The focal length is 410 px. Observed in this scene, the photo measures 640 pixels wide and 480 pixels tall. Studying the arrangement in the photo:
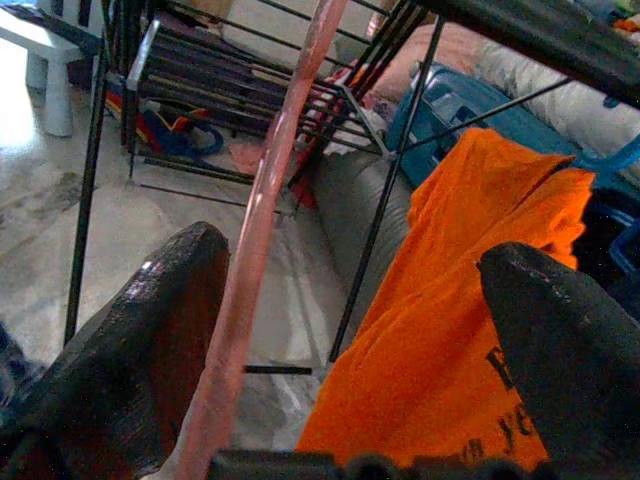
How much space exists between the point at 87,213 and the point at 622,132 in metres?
0.923

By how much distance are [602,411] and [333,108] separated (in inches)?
46.11

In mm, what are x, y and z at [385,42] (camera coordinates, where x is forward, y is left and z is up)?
(946, -150, 451)

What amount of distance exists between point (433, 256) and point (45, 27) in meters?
1.377

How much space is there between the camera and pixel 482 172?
351mm

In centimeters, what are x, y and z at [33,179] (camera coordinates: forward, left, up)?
(108.0, 77.0, 15.0)

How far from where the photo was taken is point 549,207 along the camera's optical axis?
26.1 centimetres

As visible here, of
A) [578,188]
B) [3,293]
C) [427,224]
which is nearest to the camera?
[578,188]

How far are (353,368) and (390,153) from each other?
0.550 meters

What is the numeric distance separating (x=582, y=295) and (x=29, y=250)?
110.2cm

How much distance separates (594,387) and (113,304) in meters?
0.079

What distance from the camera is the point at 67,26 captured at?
1252mm

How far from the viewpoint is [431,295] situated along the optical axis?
0.310m

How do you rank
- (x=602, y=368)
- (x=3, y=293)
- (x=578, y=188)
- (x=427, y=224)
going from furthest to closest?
(x=3, y=293) → (x=427, y=224) → (x=578, y=188) → (x=602, y=368)

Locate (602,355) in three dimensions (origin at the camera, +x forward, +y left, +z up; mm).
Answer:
(63, -44, -19)

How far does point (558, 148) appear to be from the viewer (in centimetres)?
72.2

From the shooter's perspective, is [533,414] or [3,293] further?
[3,293]

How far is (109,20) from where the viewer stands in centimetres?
62.2

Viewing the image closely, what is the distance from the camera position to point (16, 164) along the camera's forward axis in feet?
3.603

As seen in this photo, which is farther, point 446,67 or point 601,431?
point 446,67

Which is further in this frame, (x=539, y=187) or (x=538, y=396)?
(x=539, y=187)

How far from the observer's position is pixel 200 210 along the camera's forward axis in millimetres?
1241

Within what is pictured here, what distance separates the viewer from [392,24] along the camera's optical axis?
91.8cm
